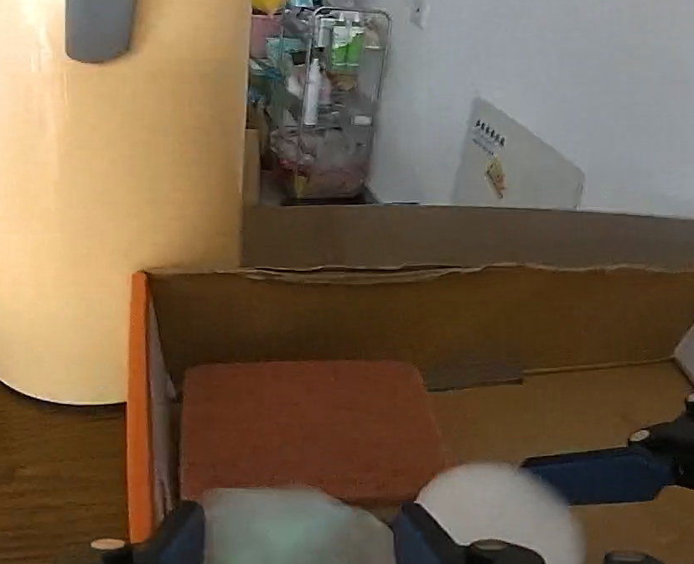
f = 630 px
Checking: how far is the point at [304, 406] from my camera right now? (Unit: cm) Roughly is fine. ~24 cm.
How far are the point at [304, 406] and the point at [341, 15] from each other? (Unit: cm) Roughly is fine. ~176 cm.
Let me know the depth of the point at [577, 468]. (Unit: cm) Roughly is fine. ~19 cm.
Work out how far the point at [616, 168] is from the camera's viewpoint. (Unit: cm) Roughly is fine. ~103 cm.
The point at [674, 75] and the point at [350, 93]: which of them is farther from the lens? The point at [350, 93].
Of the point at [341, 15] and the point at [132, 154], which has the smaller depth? The point at [132, 154].
